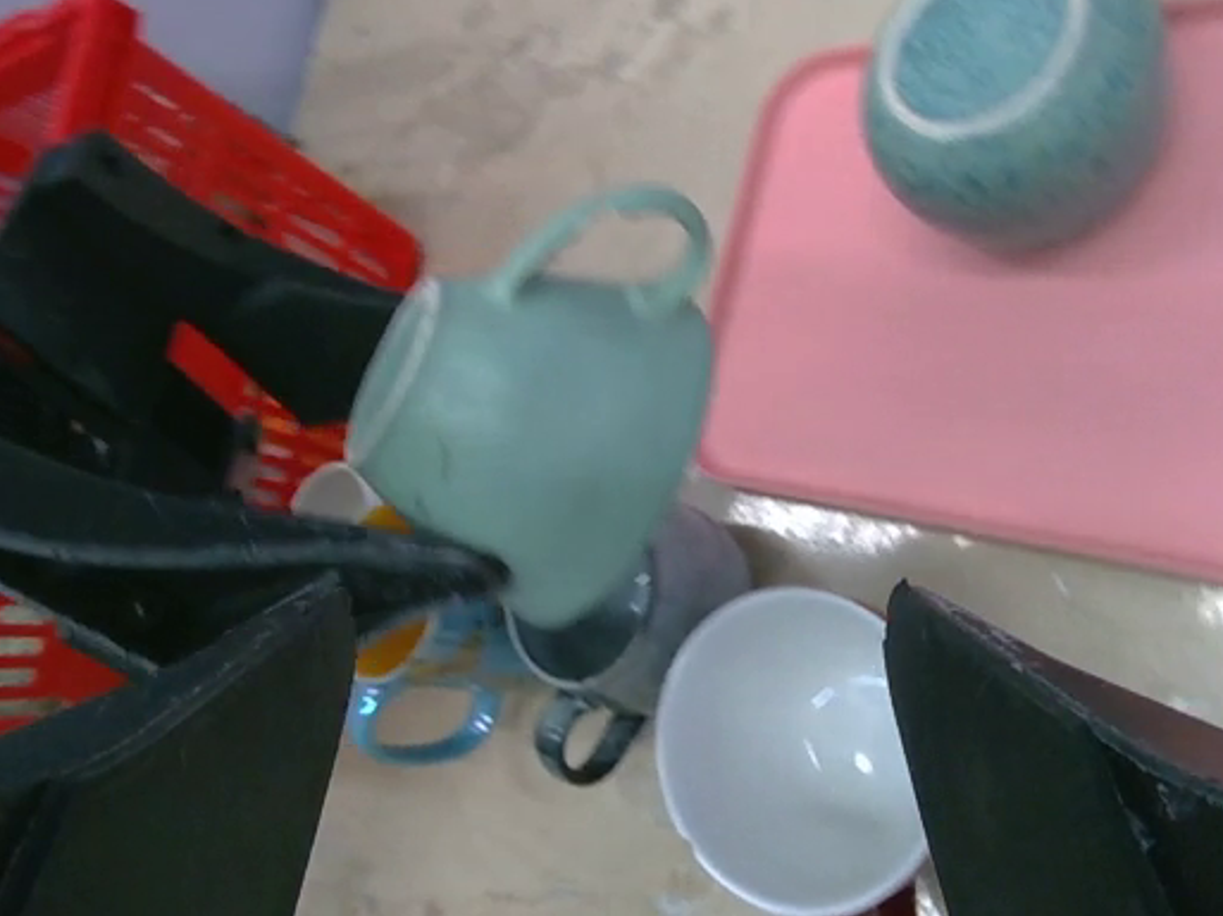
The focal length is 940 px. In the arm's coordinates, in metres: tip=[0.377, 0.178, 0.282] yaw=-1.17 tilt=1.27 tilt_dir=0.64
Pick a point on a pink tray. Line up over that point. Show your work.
Pink tray: pixel (1143, 394)
Where the gripper would land: (1054, 712)
Offset right in the image ≈ 0.048 m
Offset up in the image ≈ 0.114 m
Image right, in the arm's axes = (cos(yaw), sin(yaw)) = (cos(-1.17), sin(-1.17)) = (0.390, -0.921)
Image up, in the arm's axes = (-sin(yaw), cos(yaw)) = (0.921, 0.390)
Move = offset right × image right + offset up × image up = 0.048 × (0.390, -0.921) + 0.114 × (0.921, 0.390) = (0.124, 0.000) m
New position = tip + move = (0.377, 0.178) + (0.124, 0.000) = (0.501, 0.178) m
Distance to move = √(0.124² + 0.000²) = 0.124 m
Lined up to begin with (within 0.02 m)? 0.124 ≥ 0.02, so no
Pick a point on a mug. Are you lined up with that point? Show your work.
Mug: pixel (1016, 84)
Where the gripper would land: (1054, 712)
Offset right in the image ≈ 0.039 m (measured parallel to the ground, though from here the point appears left of the landing spot)
Offset up in the image ≈ 0.200 m
Image right, in the arm's axes = (cos(yaw), sin(yaw)) = (cos(-1.17), sin(-1.17)) = (0.390, -0.921)
Image up, in the arm's axes = (-sin(yaw), cos(yaw)) = (0.921, 0.390)
Move = offset right × image right + offset up × image up = 0.039 × (0.390, -0.921) + 0.200 × (0.921, 0.390) = (0.199, 0.042) m
New position = tip + move = (0.377, 0.178) + (0.199, 0.042) = (0.576, 0.220) m
Distance to move = √(0.199² + 0.042²) = 0.203 m
Lined up (within 0.02 m)? 0.203 ≥ 0.02, so no
